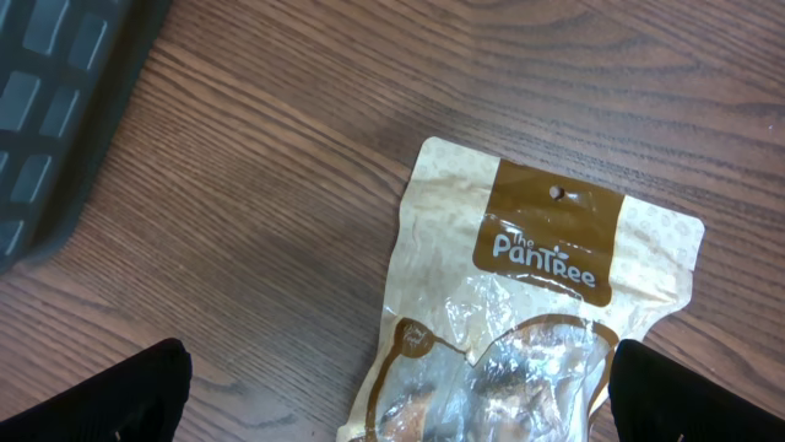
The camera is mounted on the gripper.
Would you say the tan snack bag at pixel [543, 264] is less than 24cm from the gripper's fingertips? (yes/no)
Yes.

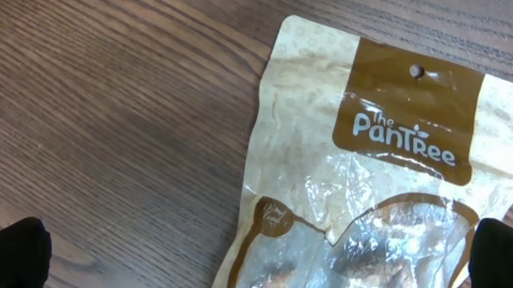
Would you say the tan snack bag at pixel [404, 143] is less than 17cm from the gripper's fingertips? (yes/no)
Yes.

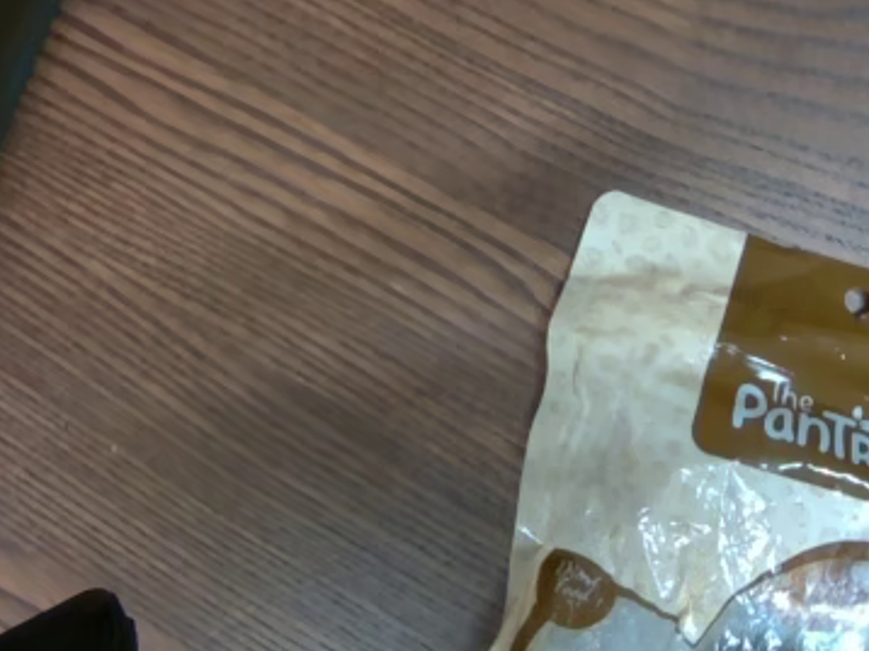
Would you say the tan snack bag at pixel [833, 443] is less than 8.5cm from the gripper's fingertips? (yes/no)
No.

